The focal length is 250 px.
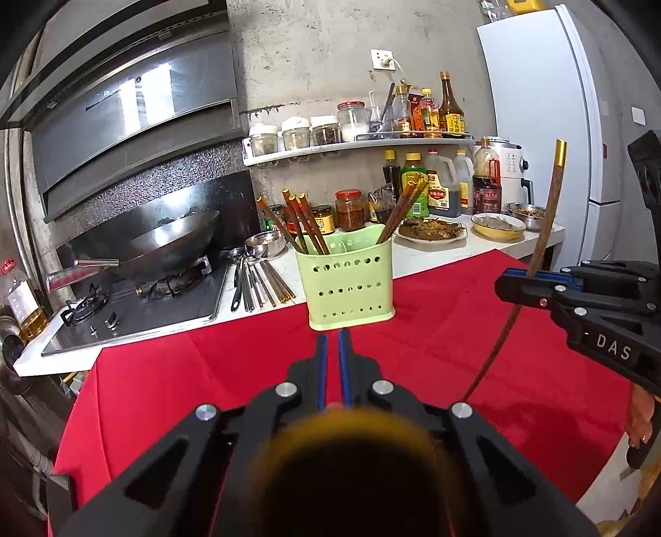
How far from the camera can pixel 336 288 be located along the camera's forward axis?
1.222 feet

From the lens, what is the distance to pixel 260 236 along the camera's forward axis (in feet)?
2.456

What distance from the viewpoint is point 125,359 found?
0.366 metres

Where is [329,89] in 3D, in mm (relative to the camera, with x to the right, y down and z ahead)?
(-2, -630, 679)

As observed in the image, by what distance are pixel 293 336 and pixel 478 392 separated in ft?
0.933

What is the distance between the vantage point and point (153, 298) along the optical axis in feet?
1.901

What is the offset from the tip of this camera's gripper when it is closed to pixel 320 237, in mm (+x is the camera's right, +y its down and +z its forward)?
(-12, -85, 181)

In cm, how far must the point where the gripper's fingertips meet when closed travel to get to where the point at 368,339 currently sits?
25.0

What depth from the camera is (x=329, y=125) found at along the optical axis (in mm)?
651

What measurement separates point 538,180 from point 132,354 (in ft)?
4.627

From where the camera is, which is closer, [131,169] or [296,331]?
[296,331]

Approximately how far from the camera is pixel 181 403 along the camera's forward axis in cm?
28.4

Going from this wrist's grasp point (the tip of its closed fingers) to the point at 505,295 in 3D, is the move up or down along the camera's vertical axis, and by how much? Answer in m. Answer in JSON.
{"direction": "up", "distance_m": 0.024}

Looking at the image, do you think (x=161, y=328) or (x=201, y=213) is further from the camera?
(x=201, y=213)

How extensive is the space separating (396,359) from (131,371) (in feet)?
1.499

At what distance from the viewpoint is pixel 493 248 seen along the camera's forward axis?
0.581 meters

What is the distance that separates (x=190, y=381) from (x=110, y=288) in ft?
2.223

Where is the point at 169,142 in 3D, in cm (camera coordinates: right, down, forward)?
(-50.3, -42.4, 59.6)

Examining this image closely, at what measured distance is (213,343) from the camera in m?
0.399

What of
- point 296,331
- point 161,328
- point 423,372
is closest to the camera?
point 423,372

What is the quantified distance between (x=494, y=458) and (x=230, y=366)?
1.215ft

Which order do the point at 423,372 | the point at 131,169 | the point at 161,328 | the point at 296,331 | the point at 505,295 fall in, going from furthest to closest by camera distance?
the point at 131,169
the point at 161,328
the point at 296,331
the point at 423,372
the point at 505,295

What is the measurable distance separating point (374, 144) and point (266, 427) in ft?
2.534

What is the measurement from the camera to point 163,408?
0.272 metres

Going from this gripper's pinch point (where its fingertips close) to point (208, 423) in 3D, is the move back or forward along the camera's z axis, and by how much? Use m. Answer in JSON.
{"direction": "back", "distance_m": 0.072}

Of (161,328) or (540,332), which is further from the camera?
(161,328)

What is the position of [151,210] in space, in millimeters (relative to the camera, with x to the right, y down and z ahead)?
(-613, -233, 695)
